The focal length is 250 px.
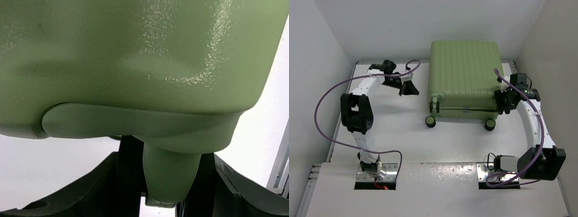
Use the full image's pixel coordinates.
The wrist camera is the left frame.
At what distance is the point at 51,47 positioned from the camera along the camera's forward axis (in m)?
0.074

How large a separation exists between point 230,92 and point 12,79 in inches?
2.57

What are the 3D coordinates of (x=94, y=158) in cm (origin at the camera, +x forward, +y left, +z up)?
(33.6, 6.6, -6.7)

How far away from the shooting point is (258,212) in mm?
60

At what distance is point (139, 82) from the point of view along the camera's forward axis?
7.2 centimetres

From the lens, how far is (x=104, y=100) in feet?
0.249

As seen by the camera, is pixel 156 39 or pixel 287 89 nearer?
pixel 156 39

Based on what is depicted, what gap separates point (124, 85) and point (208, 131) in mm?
31

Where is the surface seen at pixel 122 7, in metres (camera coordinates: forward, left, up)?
(0.067, 0.006, 0.027)

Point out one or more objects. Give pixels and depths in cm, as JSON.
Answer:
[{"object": "caster", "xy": [166, 174], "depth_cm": 9.8}]

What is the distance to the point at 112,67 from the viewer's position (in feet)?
0.239

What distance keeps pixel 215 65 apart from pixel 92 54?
0.035m

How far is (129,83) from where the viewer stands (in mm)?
73

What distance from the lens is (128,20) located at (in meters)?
0.068

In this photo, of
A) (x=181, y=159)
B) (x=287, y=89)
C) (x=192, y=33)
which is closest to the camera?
(x=192, y=33)

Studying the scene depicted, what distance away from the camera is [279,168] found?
361 mm

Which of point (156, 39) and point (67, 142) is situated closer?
point (156, 39)

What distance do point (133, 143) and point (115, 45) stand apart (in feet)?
0.176
